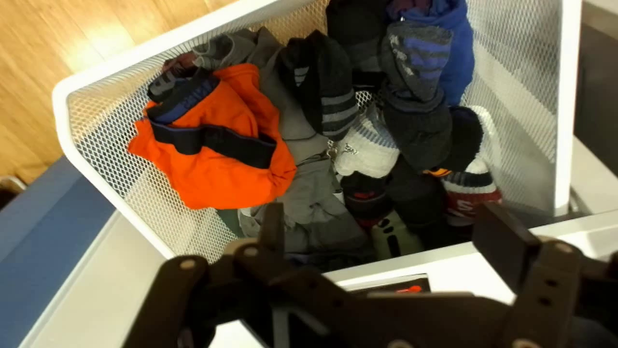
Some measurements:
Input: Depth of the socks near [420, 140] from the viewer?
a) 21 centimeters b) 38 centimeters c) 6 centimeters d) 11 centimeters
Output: b) 38 centimeters
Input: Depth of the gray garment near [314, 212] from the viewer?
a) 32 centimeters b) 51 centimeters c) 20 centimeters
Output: b) 51 centimeters
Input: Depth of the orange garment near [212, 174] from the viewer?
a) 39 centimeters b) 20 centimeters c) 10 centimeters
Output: a) 39 centimeters
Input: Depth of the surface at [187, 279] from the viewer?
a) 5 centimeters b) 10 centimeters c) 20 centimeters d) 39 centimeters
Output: b) 10 centimeters
